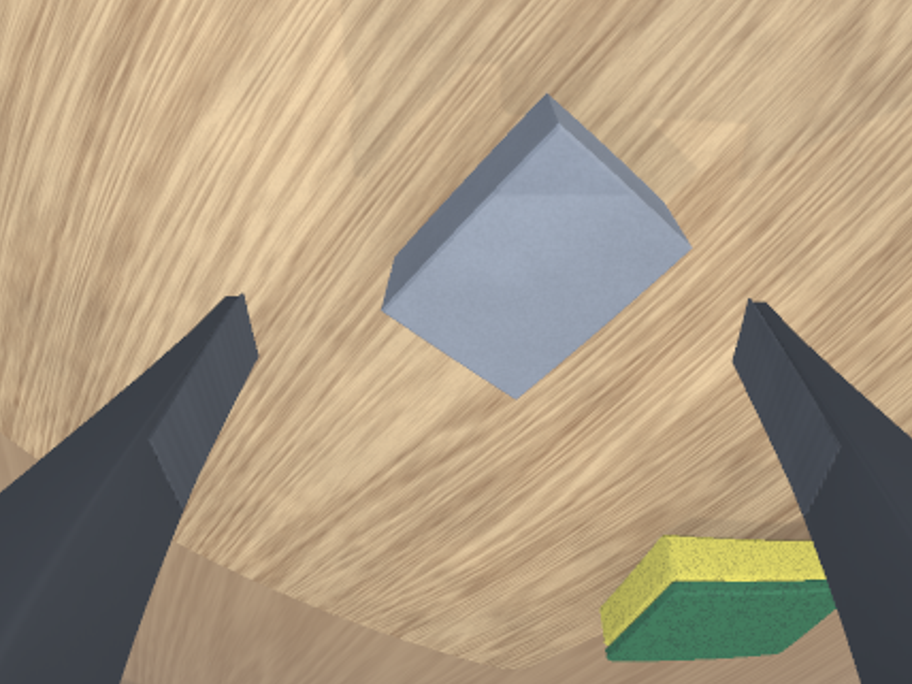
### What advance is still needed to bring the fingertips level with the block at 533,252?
~2.1cm

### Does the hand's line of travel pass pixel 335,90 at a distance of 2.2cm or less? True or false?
False

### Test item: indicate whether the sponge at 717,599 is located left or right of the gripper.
Right

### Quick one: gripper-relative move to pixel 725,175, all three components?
Right: 5.1cm / up: 1.1cm / forward: 4.5cm

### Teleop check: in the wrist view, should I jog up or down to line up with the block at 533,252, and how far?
Up: 0.3cm

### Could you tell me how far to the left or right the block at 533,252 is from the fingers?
Right: 0.7cm

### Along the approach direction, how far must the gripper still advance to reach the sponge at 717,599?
~2.3cm

